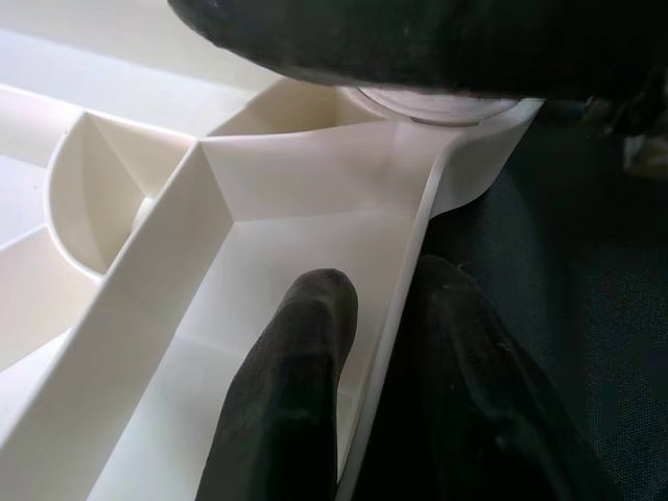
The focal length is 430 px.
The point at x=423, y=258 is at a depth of 99 mm.
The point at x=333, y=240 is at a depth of 134 mm.
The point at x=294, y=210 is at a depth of 137 mm.
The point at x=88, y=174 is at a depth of 120 mm.
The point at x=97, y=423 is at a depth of 99 mm.
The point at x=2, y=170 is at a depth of 158 mm.
